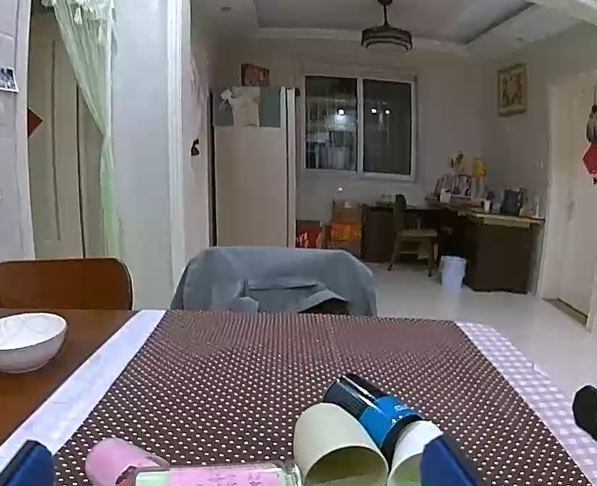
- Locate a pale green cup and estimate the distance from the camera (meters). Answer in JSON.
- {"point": [338, 463], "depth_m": 0.39}
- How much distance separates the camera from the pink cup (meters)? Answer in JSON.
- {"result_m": 0.30}
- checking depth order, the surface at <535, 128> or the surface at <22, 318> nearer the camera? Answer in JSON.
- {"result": "surface at <22, 318>"}
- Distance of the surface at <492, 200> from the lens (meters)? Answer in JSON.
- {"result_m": 4.33}
